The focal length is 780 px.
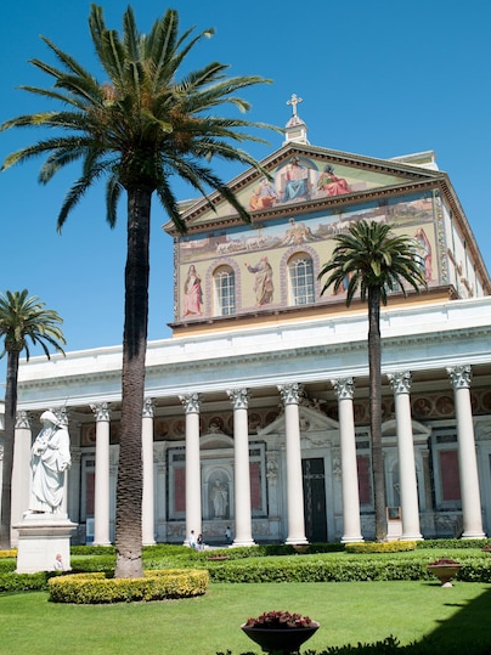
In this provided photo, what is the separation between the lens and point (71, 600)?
721 inches

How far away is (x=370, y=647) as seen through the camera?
851cm

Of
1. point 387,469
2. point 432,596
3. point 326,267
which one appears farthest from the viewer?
point 387,469

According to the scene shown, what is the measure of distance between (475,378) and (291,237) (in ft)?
43.6

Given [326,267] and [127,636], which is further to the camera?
[326,267]

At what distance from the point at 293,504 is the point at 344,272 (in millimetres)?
11774

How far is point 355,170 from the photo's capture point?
44845 millimetres

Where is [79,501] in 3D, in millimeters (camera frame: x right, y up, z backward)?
(-10785, -11302, -50862)

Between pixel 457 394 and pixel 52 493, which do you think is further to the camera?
pixel 457 394

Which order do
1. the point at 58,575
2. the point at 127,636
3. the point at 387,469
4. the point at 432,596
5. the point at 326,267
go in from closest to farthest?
the point at 127,636
the point at 432,596
the point at 58,575
the point at 326,267
the point at 387,469

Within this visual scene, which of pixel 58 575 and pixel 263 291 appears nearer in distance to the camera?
pixel 58 575

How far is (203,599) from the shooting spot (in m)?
18.5

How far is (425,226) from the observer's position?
42788 millimetres

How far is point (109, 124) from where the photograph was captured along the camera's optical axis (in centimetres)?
2168

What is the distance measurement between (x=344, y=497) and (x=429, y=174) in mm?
18215

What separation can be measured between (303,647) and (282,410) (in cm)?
3412

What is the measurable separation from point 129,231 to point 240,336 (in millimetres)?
20310

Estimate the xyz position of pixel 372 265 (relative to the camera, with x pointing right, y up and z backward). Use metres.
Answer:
(5.39, 2.63, -33.15)

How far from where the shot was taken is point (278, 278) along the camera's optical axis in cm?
4583

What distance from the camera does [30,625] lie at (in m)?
15.2

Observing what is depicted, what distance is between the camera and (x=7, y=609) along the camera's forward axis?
58.3 feet

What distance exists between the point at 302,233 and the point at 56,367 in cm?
1641

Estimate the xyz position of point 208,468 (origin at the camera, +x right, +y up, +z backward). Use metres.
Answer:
(-2.28, -8.67, -47.97)
